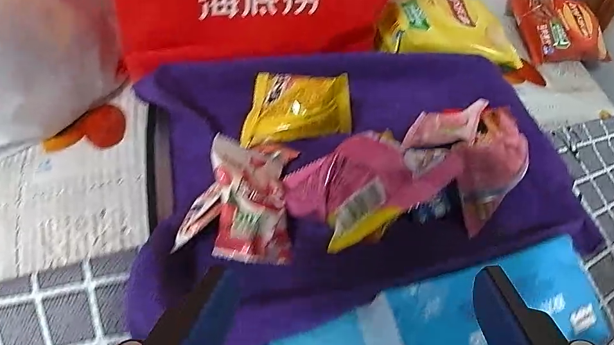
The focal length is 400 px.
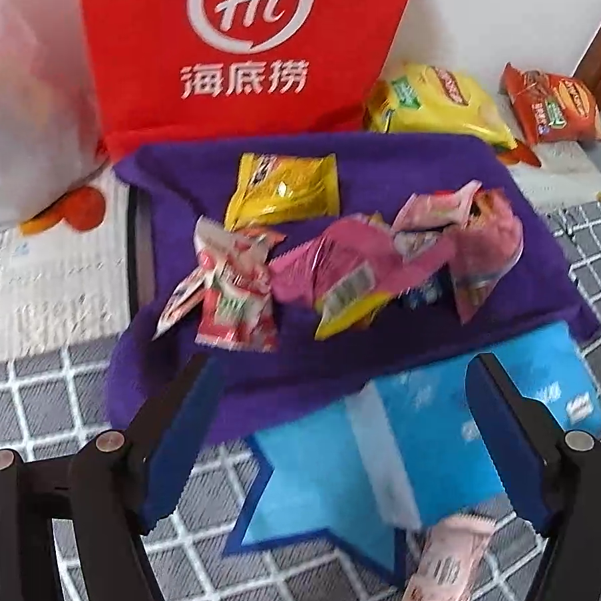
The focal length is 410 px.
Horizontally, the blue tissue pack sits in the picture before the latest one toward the right.
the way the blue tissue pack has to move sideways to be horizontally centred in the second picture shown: left.
